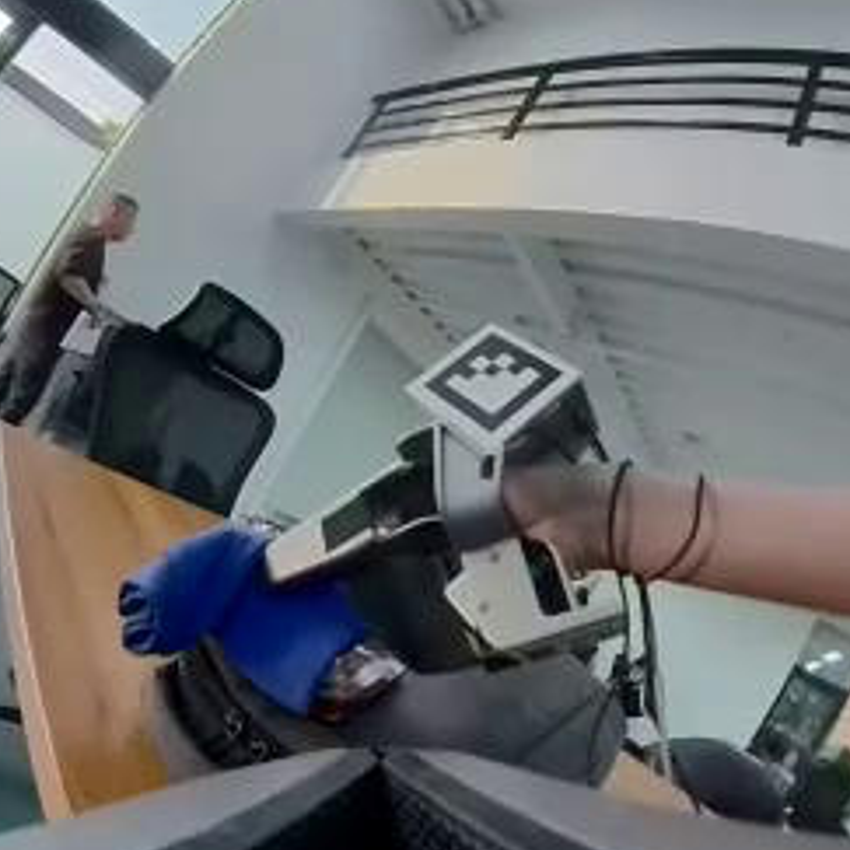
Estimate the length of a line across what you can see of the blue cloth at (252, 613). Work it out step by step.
True size ≈ 11.9 cm
Edges: (138, 571), (348, 648)
Apparent size = √((348 - 138)² + (648 - 571)²) = 224 px
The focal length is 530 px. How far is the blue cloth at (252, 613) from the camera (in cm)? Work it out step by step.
Distance from the camera = focal length · true size / apparent size = 530 · 11.9 / 224 = 28.2 cm
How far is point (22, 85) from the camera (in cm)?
257.9
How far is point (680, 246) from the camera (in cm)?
182.5
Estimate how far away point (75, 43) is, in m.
2.610
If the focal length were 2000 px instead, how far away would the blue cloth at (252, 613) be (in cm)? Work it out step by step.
Distance from the camera = focal length · true size / apparent size = 2000 · 11.9 / 224 = 106.2 cm
